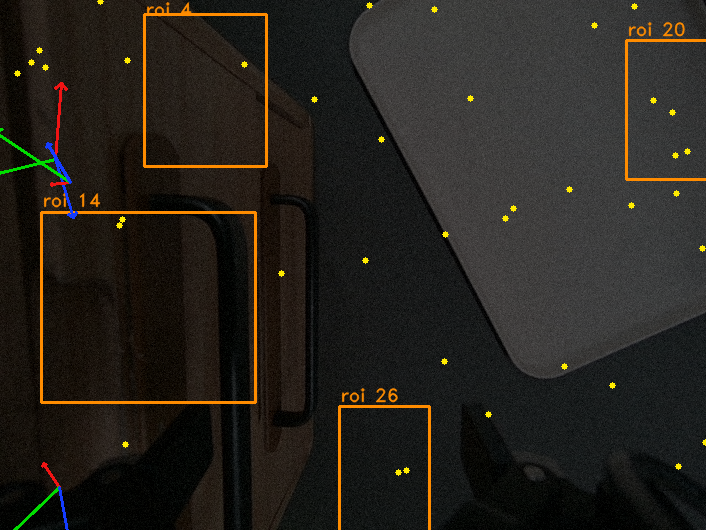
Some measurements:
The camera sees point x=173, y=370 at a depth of 17 centimeters.
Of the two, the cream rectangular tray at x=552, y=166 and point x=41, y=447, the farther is the cream rectangular tray at x=552, y=166.
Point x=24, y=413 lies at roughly 11 centimeters from the camera.
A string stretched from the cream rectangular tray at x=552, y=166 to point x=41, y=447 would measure 40 centimeters.
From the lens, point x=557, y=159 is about 38 centimeters away.
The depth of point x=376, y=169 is 41 centimeters.
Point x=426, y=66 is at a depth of 39 centimeters.
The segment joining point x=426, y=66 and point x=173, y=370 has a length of 34 centimeters.
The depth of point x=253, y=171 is 26 centimeters.
